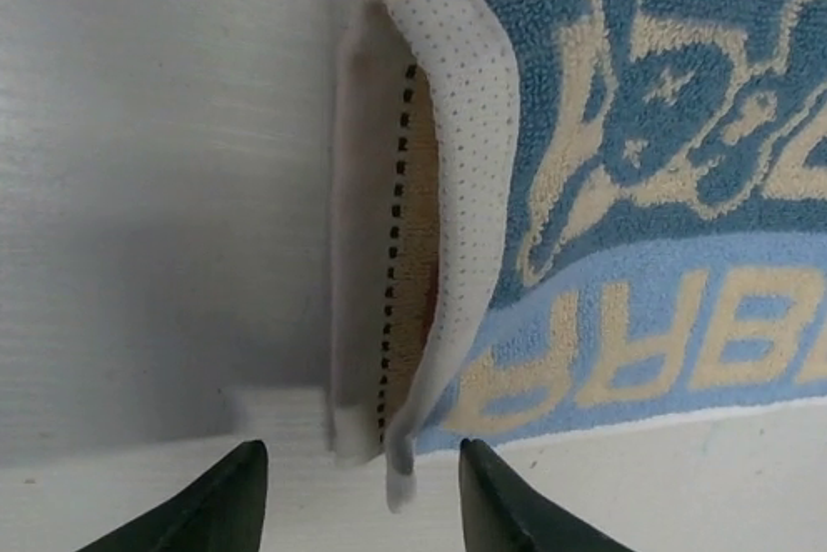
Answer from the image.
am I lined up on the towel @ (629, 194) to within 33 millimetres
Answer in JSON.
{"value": false}
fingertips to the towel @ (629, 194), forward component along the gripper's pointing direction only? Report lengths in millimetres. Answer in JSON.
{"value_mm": 37}
